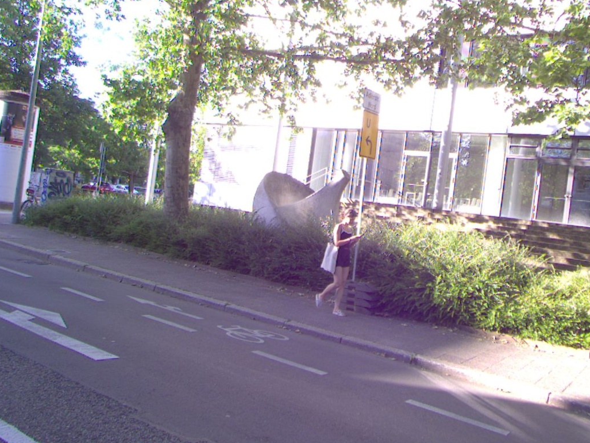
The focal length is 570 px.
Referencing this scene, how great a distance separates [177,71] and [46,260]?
15.1 ft

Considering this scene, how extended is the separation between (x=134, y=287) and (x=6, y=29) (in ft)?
117

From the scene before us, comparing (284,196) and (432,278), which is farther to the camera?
(284,196)

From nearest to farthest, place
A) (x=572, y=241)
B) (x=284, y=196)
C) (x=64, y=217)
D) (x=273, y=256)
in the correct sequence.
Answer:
1. (x=273, y=256)
2. (x=284, y=196)
3. (x=572, y=241)
4. (x=64, y=217)

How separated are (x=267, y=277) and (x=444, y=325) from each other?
3.78 m

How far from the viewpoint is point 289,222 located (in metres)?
11.7

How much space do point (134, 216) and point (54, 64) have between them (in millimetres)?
32738

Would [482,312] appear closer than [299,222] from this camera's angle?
Yes

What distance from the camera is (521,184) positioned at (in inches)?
866

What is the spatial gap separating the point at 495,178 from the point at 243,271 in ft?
46.7

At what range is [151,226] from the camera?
13362 millimetres

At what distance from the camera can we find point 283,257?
10689 mm

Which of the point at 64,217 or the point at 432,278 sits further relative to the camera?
the point at 64,217

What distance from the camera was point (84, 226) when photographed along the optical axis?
15209 mm

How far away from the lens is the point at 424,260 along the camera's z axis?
9.12 metres

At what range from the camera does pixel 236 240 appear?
11.6 metres

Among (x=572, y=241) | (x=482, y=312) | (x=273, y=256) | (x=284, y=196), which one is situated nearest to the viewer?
(x=482, y=312)

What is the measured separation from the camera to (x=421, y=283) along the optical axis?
8.81 metres

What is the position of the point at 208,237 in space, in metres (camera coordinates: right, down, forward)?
(-1.75, 0.32, 12.04)

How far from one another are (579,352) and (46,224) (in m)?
13.8

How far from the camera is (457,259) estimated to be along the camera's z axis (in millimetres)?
8633

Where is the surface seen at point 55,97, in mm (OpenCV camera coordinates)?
(-16878, -8505, 42483)

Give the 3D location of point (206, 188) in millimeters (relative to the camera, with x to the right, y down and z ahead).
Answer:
(-4653, -1684, 31182)
